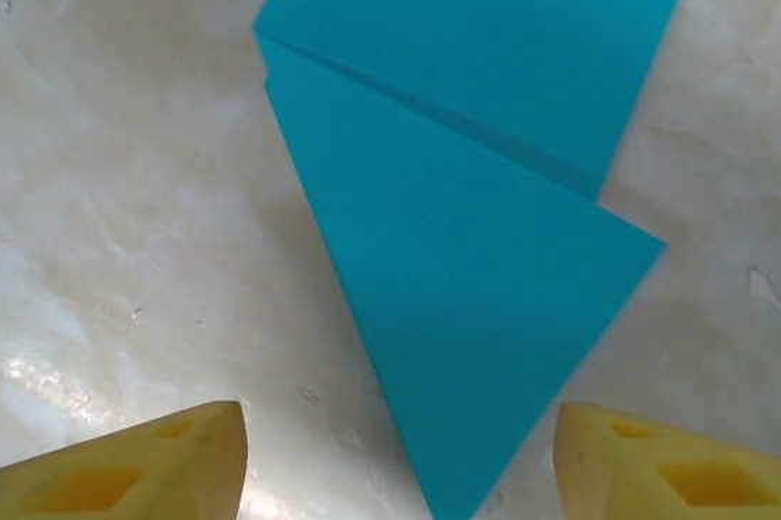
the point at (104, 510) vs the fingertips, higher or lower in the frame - lower
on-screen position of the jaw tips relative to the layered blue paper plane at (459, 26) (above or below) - below
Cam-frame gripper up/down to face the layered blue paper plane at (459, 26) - up
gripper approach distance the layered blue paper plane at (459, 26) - 100 mm
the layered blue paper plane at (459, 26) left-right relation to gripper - right
